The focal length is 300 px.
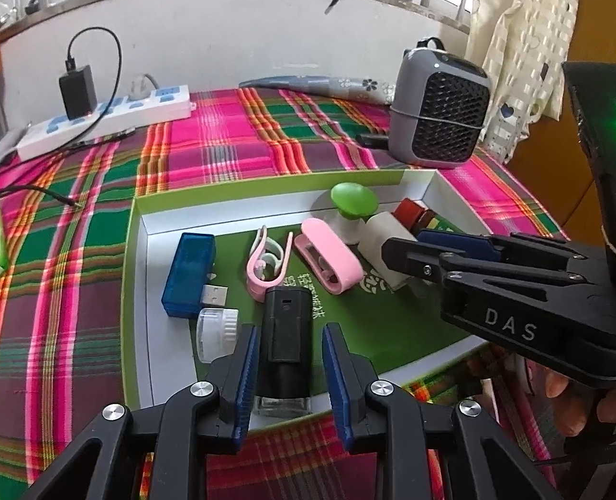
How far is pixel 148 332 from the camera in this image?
14.0 cm

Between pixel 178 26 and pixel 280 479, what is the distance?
0.626 m

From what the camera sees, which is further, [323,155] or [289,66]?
[289,66]

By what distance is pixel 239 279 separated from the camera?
6.83 inches

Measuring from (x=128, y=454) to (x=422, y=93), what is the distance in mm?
314

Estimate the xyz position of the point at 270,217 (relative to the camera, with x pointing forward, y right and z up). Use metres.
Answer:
(0.209, -0.027, 0.024)

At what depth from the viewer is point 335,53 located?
53.8cm

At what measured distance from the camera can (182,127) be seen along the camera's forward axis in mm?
304

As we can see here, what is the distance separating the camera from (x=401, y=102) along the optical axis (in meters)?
0.257

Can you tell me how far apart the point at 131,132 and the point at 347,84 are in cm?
31.4

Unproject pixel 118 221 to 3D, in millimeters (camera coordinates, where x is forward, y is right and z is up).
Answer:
(191, -144, 23)

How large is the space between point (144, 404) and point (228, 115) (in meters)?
0.337

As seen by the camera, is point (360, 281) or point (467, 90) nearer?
point (360, 281)

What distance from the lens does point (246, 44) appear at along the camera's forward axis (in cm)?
46.2

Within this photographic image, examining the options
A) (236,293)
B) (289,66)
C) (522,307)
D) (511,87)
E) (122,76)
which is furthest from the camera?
(511,87)

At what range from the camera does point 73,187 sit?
21.4cm

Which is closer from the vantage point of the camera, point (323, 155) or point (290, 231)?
point (290, 231)

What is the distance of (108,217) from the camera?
0.192m

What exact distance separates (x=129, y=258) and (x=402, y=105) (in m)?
0.269

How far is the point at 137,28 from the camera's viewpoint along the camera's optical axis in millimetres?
348

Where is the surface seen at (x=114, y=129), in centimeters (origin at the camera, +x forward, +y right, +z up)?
(28.4, -23.6, 15.2)

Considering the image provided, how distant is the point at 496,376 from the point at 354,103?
1.356 ft

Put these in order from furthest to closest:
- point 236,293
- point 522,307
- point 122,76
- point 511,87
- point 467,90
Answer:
1. point 511,87
2. point 122,76
3. point 467,90
4. point 236,293
5. point 522,307
